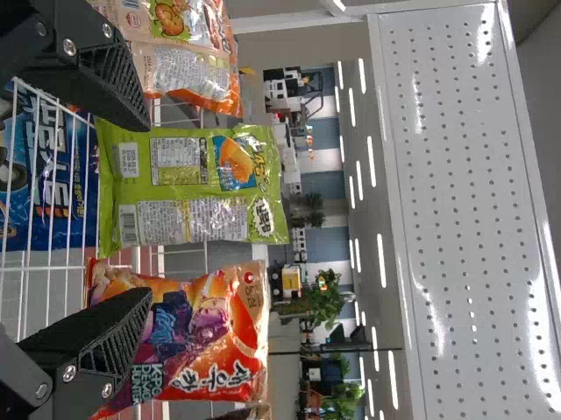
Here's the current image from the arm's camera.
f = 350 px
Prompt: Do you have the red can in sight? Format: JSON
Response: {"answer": false}

Prompt: Give the pixel coordinates of a red-orange bag. Format: JSON
Response: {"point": [210, 329]}

Prompt: What depth does the camera see the spot at pixel (417,283) at in metres? Roughly is fine. Format: JSON
Response: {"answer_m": 0.42}

